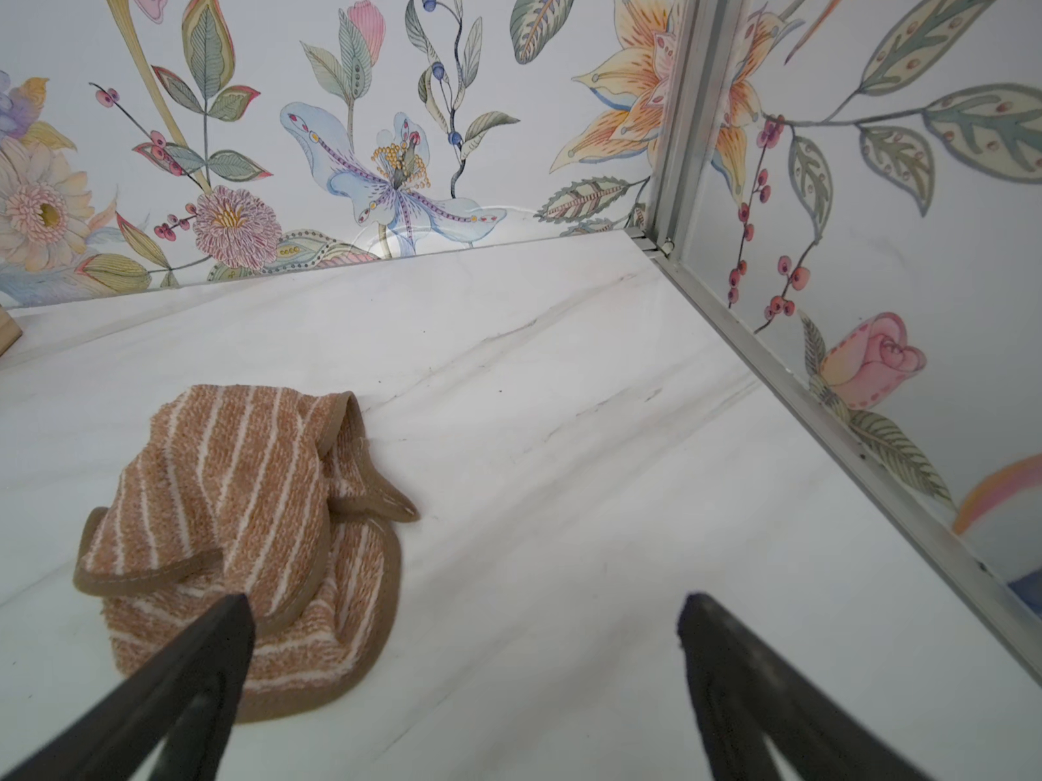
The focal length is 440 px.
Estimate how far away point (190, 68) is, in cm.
38.9
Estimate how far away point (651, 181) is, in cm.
48.0
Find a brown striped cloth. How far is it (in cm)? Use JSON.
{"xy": [256, 506], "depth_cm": 18.5}
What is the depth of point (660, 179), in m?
0.469
